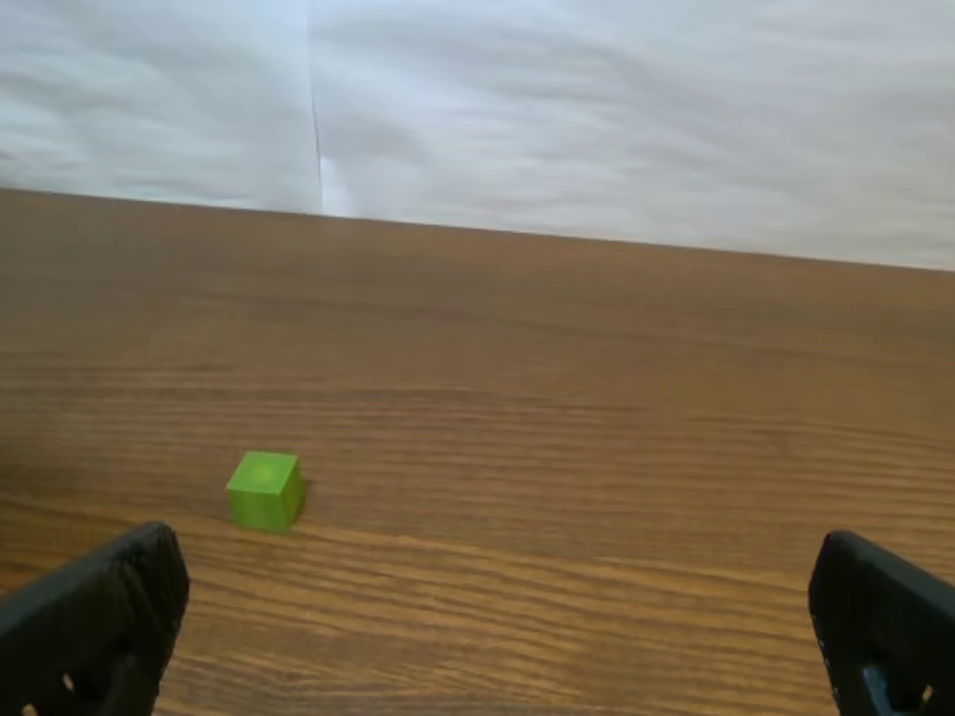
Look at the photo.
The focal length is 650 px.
Q1. How wide is the green cube where the fingers would close on it?
A1. 3.5 cm

